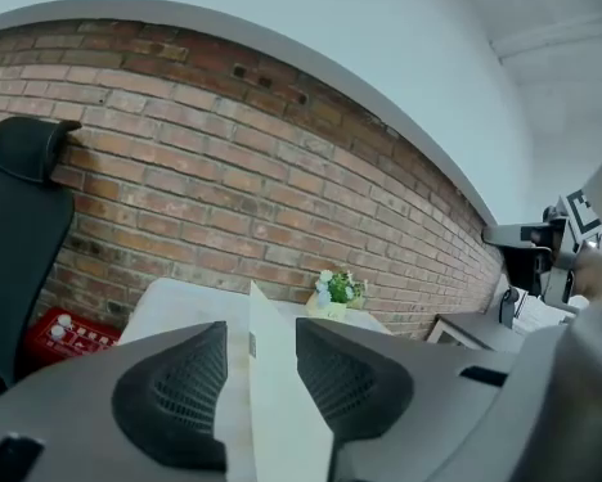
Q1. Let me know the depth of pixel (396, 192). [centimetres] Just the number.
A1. 72.7

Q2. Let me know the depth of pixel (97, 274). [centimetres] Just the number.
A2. 35.7

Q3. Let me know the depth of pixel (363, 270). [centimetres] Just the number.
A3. 74.7

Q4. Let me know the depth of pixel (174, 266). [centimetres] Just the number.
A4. 45.4

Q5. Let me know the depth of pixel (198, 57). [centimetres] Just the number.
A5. 33.8

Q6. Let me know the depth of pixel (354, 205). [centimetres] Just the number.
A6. 65.3

